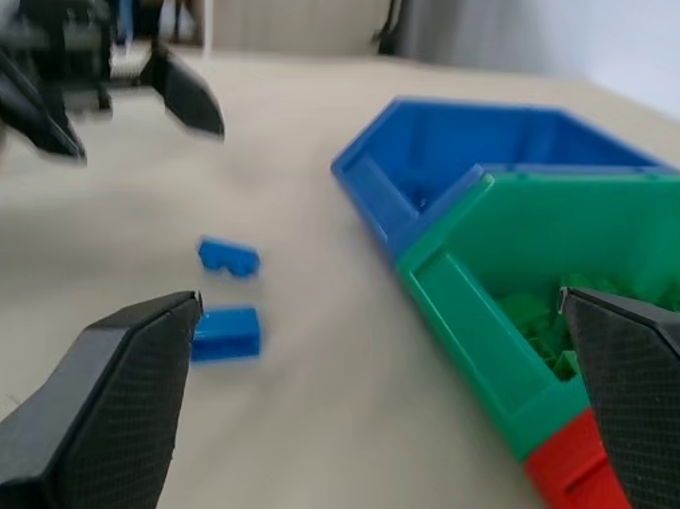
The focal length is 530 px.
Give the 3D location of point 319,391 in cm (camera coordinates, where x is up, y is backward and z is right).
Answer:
(-5.7, -22.2, -0.8)

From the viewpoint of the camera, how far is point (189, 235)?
31.3 centimetres

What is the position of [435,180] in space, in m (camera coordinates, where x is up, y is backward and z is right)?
(0.053, -0.371, 0.067)

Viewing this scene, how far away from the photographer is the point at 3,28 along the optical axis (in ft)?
0.832

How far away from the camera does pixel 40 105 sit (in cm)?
22.5

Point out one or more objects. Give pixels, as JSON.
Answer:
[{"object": "table", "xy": [338, 480]}, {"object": "joined blue bin", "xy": [474, 157]}]

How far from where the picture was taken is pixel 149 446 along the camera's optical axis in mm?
77

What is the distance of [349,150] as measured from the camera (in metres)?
0.348

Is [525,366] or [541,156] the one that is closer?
[525,366]

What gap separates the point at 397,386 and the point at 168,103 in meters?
0.214

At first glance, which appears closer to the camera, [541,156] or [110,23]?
[110,23]

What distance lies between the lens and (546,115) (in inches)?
15.05

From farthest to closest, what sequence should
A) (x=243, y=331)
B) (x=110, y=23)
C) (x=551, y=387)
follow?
(x=110, y=23), (x=243, y=331), (x=551, y=387)

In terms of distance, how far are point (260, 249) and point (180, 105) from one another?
0.320 ft

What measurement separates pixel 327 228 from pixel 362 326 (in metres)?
0.096

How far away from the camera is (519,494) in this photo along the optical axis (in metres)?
0.189

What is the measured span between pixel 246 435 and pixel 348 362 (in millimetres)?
58

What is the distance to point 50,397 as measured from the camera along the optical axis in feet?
0.209
